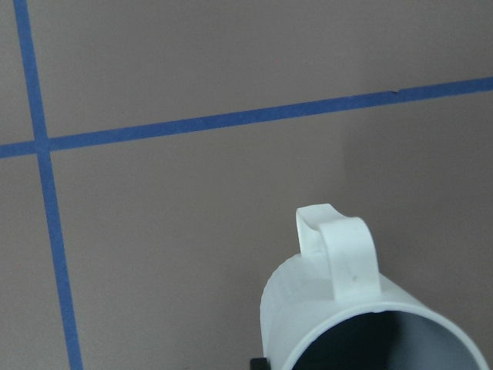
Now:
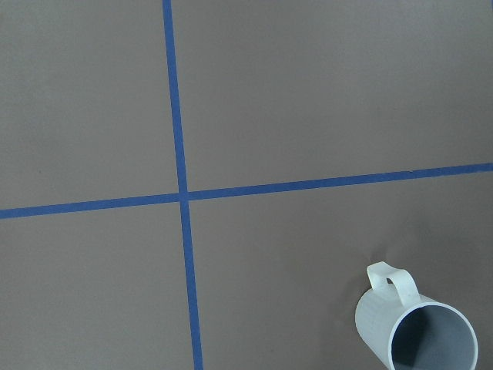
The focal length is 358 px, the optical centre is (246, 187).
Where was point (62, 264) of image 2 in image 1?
out of view
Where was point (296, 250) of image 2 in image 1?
[216, 221]
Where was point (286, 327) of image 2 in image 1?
[206, 335]
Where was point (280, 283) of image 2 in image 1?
[195, 270]
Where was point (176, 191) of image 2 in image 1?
[31, 139]
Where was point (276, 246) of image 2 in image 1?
[186, 215]
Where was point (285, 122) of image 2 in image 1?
[193, 22]
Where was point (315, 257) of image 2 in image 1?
[246, 230]
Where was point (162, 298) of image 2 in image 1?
[21, 297]
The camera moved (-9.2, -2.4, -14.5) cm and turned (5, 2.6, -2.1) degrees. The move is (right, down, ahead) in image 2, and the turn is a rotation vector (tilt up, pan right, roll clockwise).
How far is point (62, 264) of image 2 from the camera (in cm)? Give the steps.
Same point in image 1: out of view, so can't triangulate
Depth ~ 39.8 cm
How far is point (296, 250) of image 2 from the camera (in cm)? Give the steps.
Same point in image 1: (216, 221)
Lens distortion: small
With the camera's turn undone = (216, 221) rotated by (-5, -2.6, 2.1) degrees = (197, 252)
Shift in x = 197 - 296 = -99 px
Pixels from centre = 197 - 246 = -49 px
Depth = (focal length * move right - pixels from centre * move ahead) / shift = (358 * (-9.2) - (-49) * (-14.5)) / (-99) = (-3293.6 - 710.5) / (-99) = -4004.1 / (-99) = 40.4 cm
